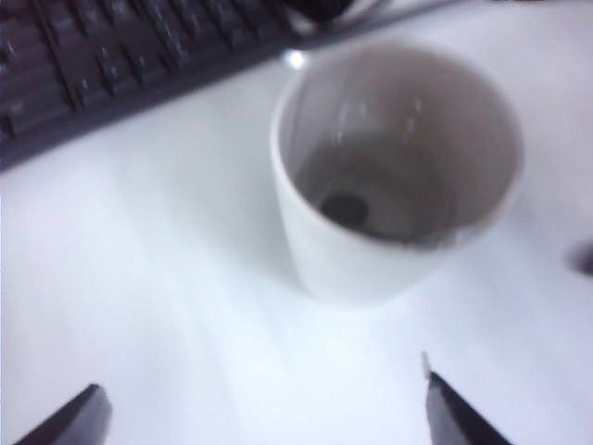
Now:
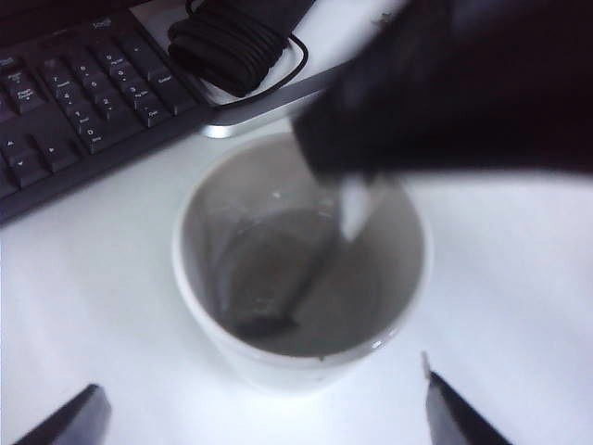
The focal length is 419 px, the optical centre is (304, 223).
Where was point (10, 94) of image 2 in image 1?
[105, 5]
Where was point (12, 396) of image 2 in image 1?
[98, 281]
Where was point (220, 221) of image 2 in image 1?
[309, 129]
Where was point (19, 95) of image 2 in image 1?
[114, 6]
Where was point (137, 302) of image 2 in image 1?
[212, 213]
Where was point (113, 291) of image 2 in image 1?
[190, 200]
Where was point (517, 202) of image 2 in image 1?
out of view
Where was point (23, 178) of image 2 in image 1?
[115, 85]
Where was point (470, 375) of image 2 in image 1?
[527, 320]
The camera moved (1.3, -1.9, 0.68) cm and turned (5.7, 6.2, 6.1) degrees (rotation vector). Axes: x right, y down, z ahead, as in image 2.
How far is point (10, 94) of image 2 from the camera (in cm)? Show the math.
In image 1: (105, 5)
Lens distortion: small
Without the rotation = (105, 5) rotated by (-5.7, -6.2, -6.1) degrees = (36, 69)
Disparity in x = 36 - 10 = 26 px
Pixels from centre = 36 - 304 = -268 px
Depth = (focal length * move right - pixels from centre * move ahead) / disparity = (419 * 1.3 - (-268) * 0.68) / 26 = (544.7 - (-182.24)) / 26 = 726.94 / 26 = 28.0 cm
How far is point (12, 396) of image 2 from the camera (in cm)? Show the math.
In image 1: (98, 281)
Lens distortion: small
Without the rotation = (98, 281) rotated by (-5.7, -6.2, -6.1) degrees = (43, 355)
Disparity in y = 355 - 396 = -41 px
Pixels from centre = 355 - 223 = 132 px
Depth = (focal length * move down - pixels from centre * move ahead) / disparity = (419 * (-1.9) - 132 * 0.68) / (-41) = (-796.1 - 89.76) / (-41) = -885.86 / (-41) = 21.6 cm
